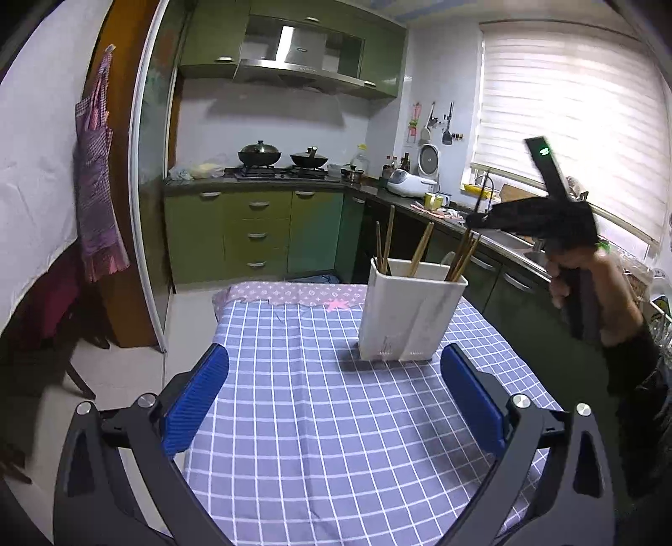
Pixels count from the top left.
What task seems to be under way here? Handling sticks in a container
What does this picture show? It shows a kitchen seen from a gripper's camera, with a white container of wooden sticks on a table and a hand holding a black device at the right.
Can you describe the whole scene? A gripper with blue pads reaches over a table covered with a checked cloth, where a white container holds several wooden sticks. On the right, a person's hand grips a black handheld device. Behind them is a kitchen with green cabinets, pans on a stove, a range hood and a window with a pale blind.
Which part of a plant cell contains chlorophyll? The chloroplast
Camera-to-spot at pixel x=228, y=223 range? 1.60 m
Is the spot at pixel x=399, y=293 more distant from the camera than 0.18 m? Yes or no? yes
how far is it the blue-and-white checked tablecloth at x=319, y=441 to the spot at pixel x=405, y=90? 2.40 m
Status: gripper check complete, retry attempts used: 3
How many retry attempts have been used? 3 retry attempts have been used.
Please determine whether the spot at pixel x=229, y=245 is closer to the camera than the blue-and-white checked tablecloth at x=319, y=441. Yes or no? no
